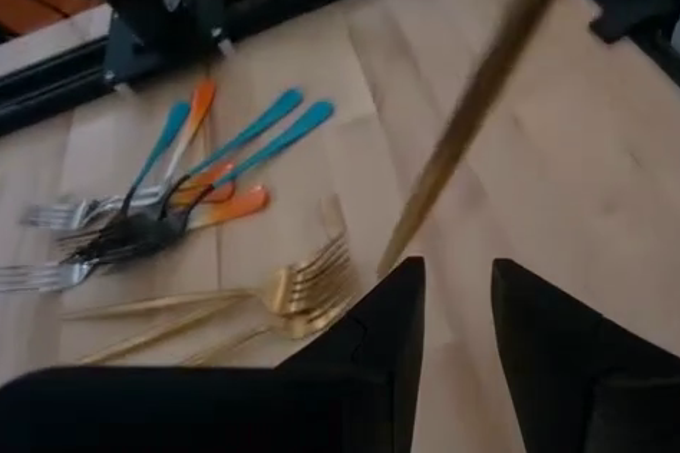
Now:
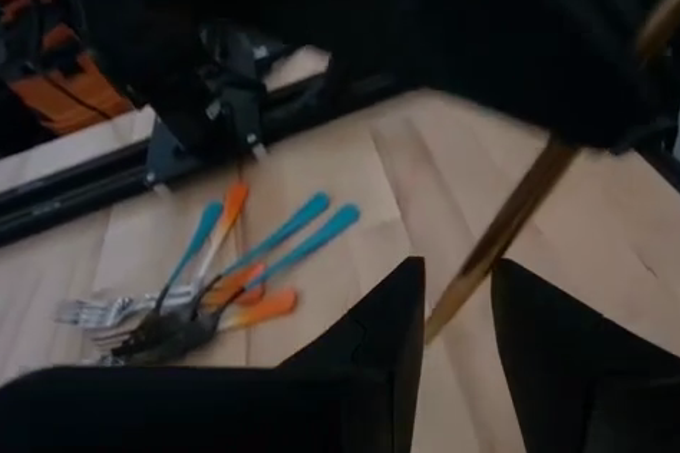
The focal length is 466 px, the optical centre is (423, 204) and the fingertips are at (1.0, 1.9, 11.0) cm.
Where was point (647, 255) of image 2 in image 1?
[635, 147]
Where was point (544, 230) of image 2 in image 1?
[525, 120]
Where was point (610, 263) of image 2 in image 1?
[594, 154]
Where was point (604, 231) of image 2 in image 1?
[590, 122]
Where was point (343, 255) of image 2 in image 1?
[316, 152]
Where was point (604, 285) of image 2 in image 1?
[587, 177]
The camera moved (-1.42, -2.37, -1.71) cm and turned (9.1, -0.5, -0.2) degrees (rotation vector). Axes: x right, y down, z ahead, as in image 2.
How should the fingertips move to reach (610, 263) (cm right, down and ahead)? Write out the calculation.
In image 1: (594, 154)
Lens distortion: small
Without the rotation = (594, 154) rotated by (-9.1, 0.5, 0.2) degrees = (598, 229)
Shift in y = 229 - 263 = -34 px
Pixels from centre = 229 - 204 = 25 px
Depth = (focal length × move down - pixels from centre × move ahead) / shift = (466 × (-2.37) - 25 × (-1.71)) / (-34) = (-1104.42 - (-42.75)) / (-34) = -1061.67 / (-34) = 31.2 cm
Right of the camera = (x - centre x) × depth / focal length = (610 - 423) × 31.2 / 466 = 12.5 cm
Down from the camera = (y - centre y) × depth / focal length = (263 - 204) × 31.2 / 466 = 4.0 cm
From the fingertips = (right, down, depth) - fingertips = (12.5, 4.0, 31.2) - (1.0, 1.9, 11.0) = (11.5, 2.1, 20.2) cm
If I closed now, would that point be between the fingertips? no
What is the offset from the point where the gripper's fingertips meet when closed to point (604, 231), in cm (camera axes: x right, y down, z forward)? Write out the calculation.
In image 1: (590, 122)
Lens distortion: small
Without the rotation = (590, 122) rotated by (-9.1, 0.5, 0.2) degrees = (592, 197)
Shift in y = 197 - 231 = -34 px
Pixels from centre = 197 - 204 = -7 px
Depth = (focal length × move down - pixels from centre × move ahead) / shift = (466 × (-2.37) - (-7) × (-1.71)) / (-34) = (-1104.42 - 11.97) / (-34) = -1116.39 / (-34) = 32.8 cm
Right of the camera = (x - centre x) × depth / focal length = (604 - 423) × 32.8 / 466 = 12.7 cm
Down from the camera = (y - centre y) × depth / focal length = (231 - 204) × 32.8 / 466 = 1.9 cm
From the fingertips = (right, down, depth) - fingertips = (12.7, 1.9, 32.8) - (1.0, 1.9, 11.0) = (11.7, 0.0, 21.8) cm
If I closed now, would that point be between the fingertips? no
